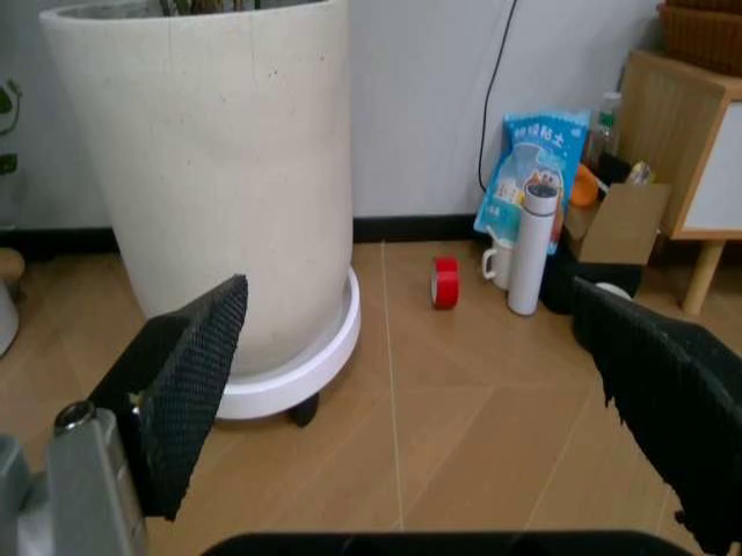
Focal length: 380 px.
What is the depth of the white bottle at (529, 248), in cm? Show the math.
Actual size ~ 6.6 cm
Edges: (515, 246), (546, 252)
Apparent size = sqrt((546 - 515)**2 + (252 - 246)**2) = 32 px
Distance = focal length * actual size / apparent size = 380 * 6.6 / 32 = 78.4 cm
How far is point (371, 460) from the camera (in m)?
0.647
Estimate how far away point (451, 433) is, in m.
0.677
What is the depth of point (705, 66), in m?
0.756
